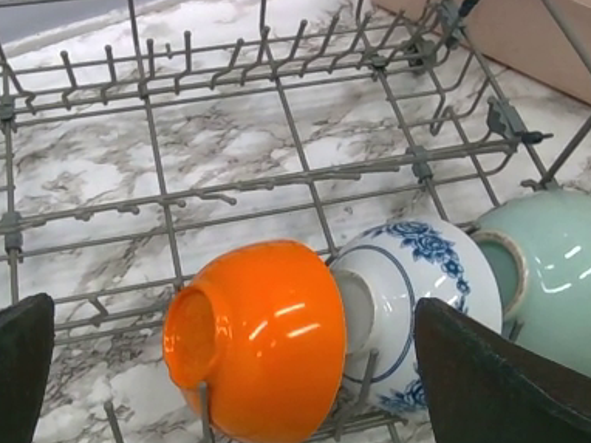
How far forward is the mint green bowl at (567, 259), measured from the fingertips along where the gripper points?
11.5 centimeters.
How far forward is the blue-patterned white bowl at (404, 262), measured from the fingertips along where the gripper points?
11.2 centimeters.
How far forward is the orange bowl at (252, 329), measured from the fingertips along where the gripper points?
7.4 centimeters.
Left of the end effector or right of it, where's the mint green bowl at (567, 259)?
Right.
